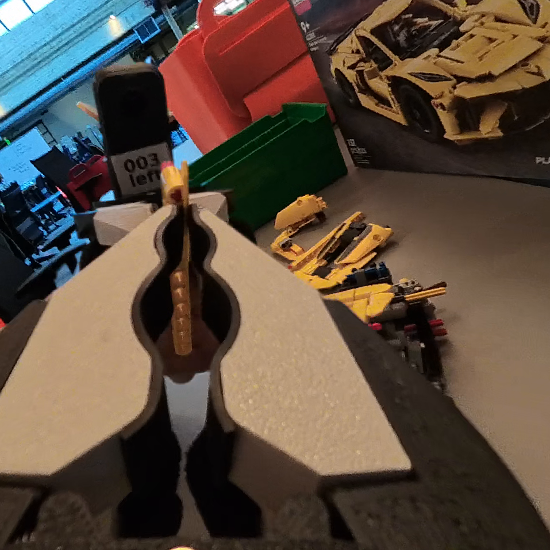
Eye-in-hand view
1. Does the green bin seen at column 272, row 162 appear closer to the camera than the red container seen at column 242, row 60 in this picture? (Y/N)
Y.
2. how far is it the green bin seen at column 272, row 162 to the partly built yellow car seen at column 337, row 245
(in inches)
7.8 inches or so.
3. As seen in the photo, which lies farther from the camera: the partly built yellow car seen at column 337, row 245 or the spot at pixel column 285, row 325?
I'd go with the partly built yellow car seen at column 337, row 245.
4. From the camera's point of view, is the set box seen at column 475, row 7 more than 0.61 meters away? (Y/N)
N.
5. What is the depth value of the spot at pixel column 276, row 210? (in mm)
The spot at pixel column 276, row 210 sits about 675 millimeters away.
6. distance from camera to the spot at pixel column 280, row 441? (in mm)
70 millimeters, roughly.
